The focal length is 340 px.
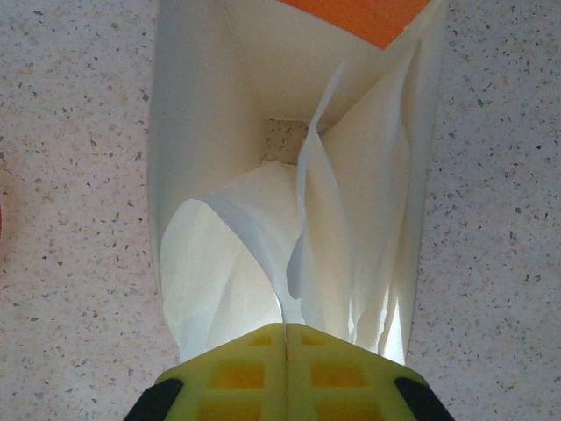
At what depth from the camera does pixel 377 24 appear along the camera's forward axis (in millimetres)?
64

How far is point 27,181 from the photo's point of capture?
0.178 metres

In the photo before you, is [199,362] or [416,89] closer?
[199,362]

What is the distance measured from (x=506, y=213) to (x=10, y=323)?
0.913ft

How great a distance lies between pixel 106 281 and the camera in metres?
0.180

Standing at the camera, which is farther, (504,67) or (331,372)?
(504,67)

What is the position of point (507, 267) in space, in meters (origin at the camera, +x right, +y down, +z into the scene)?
(0.132, 0.031, 0.198)

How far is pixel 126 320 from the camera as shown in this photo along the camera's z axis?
180 millimetres

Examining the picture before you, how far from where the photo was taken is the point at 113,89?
0.183 meters

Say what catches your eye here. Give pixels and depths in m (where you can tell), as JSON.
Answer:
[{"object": "pale speckled desk", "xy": [70, 176], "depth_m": 0.180}, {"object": "thin white paper coffee filter", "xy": [228, 254]}, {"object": "orange printed panel", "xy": [368, 17], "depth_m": 0.063}, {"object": "opened white paper pack", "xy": [188, 105]}]

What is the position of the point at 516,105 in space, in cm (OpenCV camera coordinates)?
(13.9, -6.4, 20.1)

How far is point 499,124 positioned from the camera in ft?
0.655

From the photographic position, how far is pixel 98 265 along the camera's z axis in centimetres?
18.0

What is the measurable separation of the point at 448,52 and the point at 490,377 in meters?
0.190

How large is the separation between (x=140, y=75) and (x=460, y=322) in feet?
0.738

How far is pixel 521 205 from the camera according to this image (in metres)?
0.199

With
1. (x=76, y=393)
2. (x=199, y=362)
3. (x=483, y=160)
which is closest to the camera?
(x=199, y=362)
